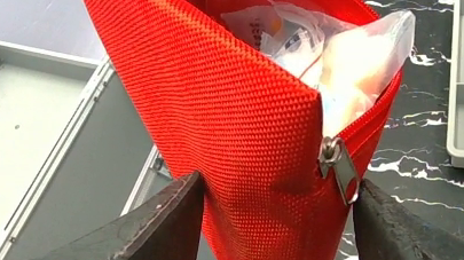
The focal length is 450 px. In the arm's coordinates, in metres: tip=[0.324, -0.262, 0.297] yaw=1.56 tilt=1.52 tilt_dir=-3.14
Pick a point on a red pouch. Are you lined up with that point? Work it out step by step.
Red pouch: at (225, 113)
Where the gripper would land if it went straight down: (276, 190)
Offset right in the image ≈ -0.002 m
Offset up in the image ≈ -0.003 m
Image right, in the arm's axes = (cos(yaw), sin(yaw)) = (cos(1.56), sin(1.56)) = (0.011, 1.000)
Image up, in the arm's axes = (-sin(yaw), cos(yaw)) = (-1.000, 0.011)
Move = offset right × image right + offset up × image up = -0.002 × (0.011, 1.000) + (-0.003) × (-1.000, 0.011) = (0.003, -0.002) m
Target = tip + move = (0.324, -0.262) + (0.003, -0.002) = (0.327, -0.264) m
Distance to move = √(0.003² + (-0.002)²) = 0.004 m
Lined up (within 0.02 m)? 0.004 < 0.02, so yes
